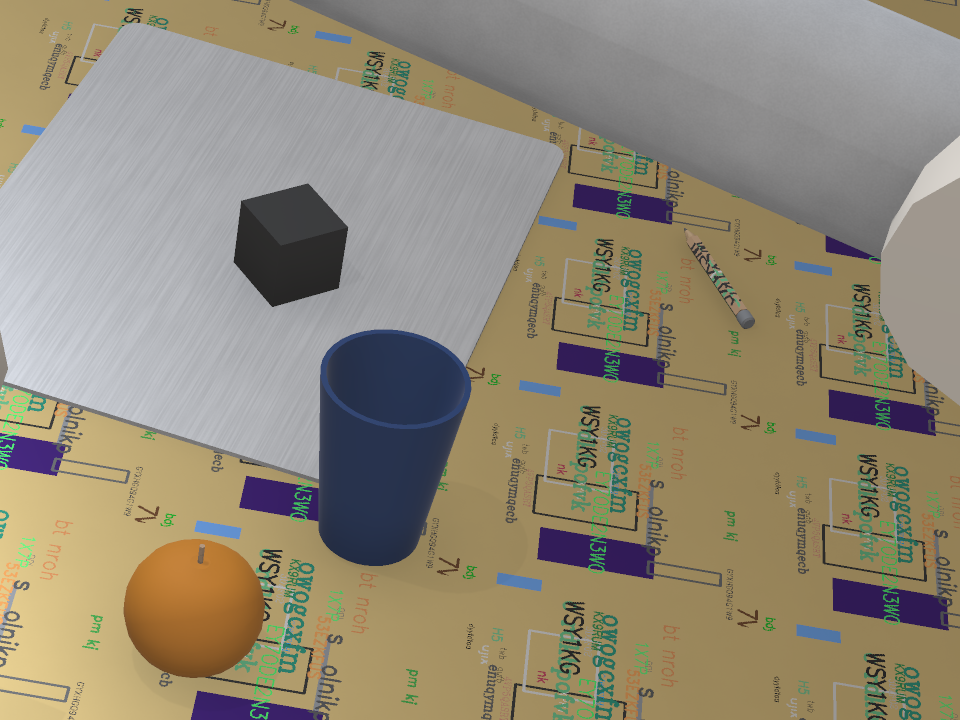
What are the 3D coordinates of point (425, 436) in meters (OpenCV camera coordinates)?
(-0.025, 0.036, 1.290)

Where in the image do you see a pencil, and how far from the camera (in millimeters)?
[719, 280], 1566 millimeters

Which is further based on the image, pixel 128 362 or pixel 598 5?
pixel 128 362

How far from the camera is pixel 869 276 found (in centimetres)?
160.4

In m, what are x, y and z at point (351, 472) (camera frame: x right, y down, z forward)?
(-0.061, 0.053, 1.309)

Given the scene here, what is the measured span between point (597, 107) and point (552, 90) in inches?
0.60

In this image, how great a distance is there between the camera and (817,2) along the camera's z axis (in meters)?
0.850

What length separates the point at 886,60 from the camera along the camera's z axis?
0.840 meters

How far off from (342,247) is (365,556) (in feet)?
0.710

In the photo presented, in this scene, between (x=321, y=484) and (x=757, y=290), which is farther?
(x=757, y=290)

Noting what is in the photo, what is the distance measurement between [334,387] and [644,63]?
509 millimetres

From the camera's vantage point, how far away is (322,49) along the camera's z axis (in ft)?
5.566

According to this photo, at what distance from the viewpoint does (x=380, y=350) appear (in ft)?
4.390

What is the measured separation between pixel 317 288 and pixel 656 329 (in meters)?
0.190

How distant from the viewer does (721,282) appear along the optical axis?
1.565 metres

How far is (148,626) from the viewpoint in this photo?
1248 mm

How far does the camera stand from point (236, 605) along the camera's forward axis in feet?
4.103
